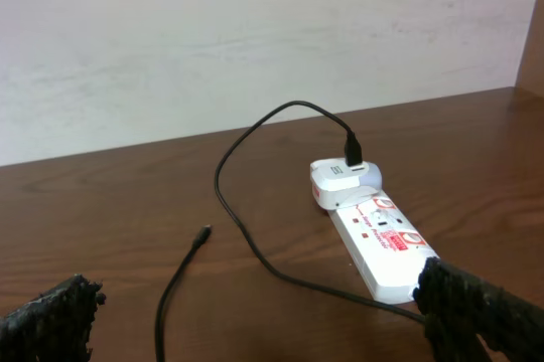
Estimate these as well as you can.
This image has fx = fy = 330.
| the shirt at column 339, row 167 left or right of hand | No shirt visible |
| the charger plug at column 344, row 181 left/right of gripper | Right |
